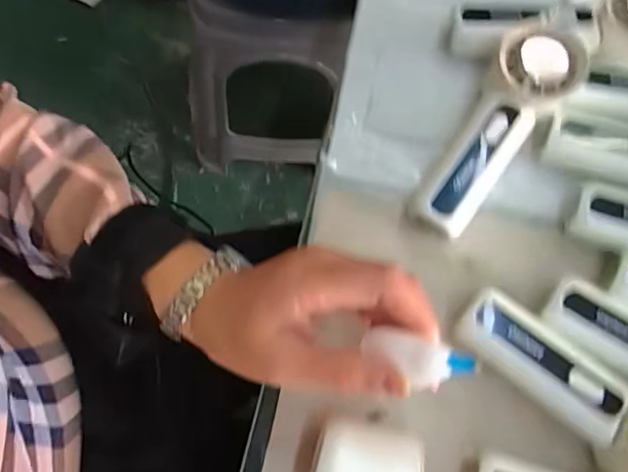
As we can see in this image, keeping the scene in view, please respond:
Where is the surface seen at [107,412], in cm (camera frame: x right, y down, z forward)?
(-14.3, 12.2, 35.3)

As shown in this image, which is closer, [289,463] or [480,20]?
[289,463]

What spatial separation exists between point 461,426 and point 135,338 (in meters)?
0.219

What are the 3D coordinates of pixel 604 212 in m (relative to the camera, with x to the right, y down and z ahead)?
(0.190, -0.015, 0.332)

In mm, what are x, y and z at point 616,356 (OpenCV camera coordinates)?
(175, 69, 295)

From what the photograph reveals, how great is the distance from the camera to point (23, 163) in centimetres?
30.9

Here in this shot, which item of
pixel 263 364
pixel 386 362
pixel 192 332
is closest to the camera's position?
pixel 386 362

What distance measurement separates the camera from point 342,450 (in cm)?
27.5

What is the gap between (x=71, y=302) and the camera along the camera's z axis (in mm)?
340

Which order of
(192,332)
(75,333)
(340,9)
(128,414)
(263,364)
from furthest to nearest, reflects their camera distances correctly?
(340,9) → (128,414) → (75,333) → (192,332) → (263,364)

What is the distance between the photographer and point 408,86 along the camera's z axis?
15.29 inches

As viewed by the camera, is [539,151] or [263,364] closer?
[263,364]

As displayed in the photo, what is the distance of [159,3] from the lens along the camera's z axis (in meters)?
1.273

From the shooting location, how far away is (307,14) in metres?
0.700

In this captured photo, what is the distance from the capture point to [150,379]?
15.87 inches

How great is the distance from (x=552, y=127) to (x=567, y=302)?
0.125m

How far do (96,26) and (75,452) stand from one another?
1198 millimetres

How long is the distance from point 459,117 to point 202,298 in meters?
0.220

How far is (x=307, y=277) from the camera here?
255mm

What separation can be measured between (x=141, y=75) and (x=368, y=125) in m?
1.003

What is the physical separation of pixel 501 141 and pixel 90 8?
1.229 metres

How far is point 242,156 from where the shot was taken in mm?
1053

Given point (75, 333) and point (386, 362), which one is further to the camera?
point (75, 333)
